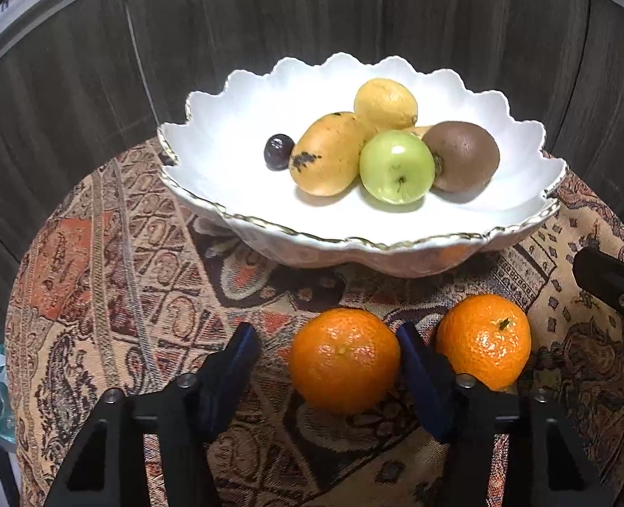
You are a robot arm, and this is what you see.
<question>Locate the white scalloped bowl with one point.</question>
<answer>(222,168)</answer>
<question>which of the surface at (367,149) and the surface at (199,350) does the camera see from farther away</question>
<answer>the surface at (367,149)</answer>
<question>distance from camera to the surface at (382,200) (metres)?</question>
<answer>0.165 meters</answer>
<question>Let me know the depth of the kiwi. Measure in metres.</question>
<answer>0.150 meters</answer>
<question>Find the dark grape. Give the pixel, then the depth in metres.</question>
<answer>(279,151), 0.199 meters</answer>
